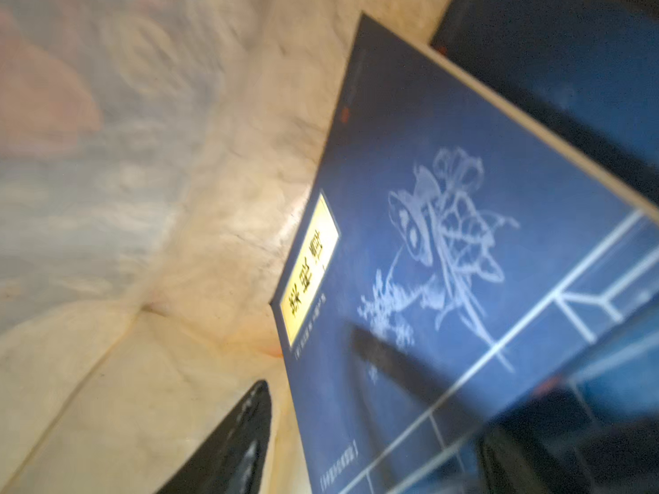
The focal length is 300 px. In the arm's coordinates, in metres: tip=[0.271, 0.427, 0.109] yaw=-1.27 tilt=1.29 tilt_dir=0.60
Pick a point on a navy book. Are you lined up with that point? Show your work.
Navy book: at (435, 236)
Spot straight below the gripper: (392, 401)
Offset right in the image ≈ 0.039 m
Offset up in the image ≈ 0.032 m
Image right, in the arm's axes = (cos(yaw), sin(yaw)) = (cos(-1.27), sin(-1.27)) = (0.296, -0.955)
Image up, in the arm's axes = (-sin(yaw), cos(yaw)) = (0.955, 0.296)
Move = offset right × image right + offset up × image up = 0.039 × (0.296, -0.955) + 0.032 × (0.955, 0.296) = (0.042, -0.028) m
Target = tip + move = (0.271, 0.427) + (0.042, -0.028) = (0.313, 0.399) m
Distance to move = √(0.042² + (-0.028)²) = 0.050 m
Lined up (within 0.02 m)? 0.050 ≥ 0.02, so no
